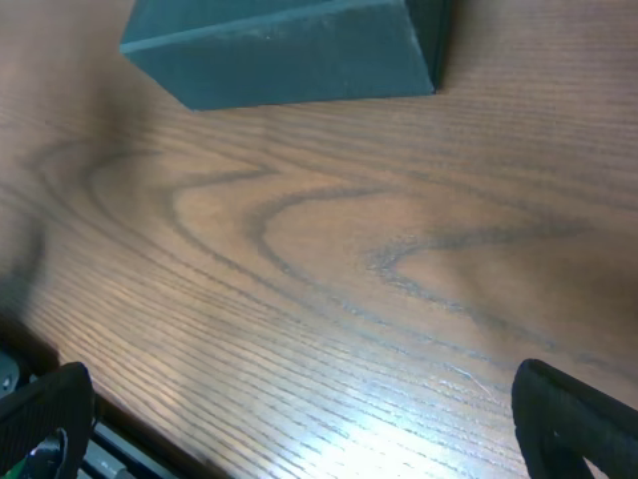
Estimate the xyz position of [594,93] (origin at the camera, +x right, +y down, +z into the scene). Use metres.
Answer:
(0.152, -0.080, 0.243)

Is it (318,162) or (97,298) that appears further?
(97,298)

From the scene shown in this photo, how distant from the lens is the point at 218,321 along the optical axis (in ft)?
0.978

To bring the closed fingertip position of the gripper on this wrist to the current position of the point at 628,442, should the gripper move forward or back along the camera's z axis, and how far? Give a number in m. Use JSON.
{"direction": "back", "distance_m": 0.029}

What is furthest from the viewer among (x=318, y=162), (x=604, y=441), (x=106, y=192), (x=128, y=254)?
(x=106, y=192)

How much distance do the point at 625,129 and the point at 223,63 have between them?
0.770 feet

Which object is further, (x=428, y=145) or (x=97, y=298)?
(x=97, y=298)

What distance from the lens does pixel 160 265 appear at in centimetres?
33.3

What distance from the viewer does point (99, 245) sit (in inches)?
14.43

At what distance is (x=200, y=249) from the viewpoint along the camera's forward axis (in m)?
0.321

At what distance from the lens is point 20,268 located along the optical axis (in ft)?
1.322

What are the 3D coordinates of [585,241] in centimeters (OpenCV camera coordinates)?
(13.6, 0.1, 22.6)

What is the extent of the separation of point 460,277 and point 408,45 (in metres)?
0.130

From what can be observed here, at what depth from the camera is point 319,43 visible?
243 mm

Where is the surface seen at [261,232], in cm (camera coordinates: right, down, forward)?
(-4.1, -0.5, 30.4)

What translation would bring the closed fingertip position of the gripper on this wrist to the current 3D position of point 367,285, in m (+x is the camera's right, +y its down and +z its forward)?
(0.034, -0.007, 0.169)

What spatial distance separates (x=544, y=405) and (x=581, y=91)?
0.729 feet

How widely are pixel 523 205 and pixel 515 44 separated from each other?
0.343 ft

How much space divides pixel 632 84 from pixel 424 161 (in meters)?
0.113

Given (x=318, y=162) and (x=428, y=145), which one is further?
(x=318, y=162)

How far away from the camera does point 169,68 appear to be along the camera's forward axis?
0.981 feet

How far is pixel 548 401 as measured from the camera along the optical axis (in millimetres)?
85

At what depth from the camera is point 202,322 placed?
303mm

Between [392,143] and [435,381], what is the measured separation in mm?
148

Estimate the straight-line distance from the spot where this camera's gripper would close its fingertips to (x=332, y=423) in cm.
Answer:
17.1

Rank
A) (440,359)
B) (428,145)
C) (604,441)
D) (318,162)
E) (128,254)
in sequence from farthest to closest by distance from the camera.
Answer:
(128,254) > (318,162) > (428,145) > (440,359) > (604,441)

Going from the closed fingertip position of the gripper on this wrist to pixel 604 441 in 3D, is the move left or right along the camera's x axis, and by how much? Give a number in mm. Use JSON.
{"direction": "right", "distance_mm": 51}
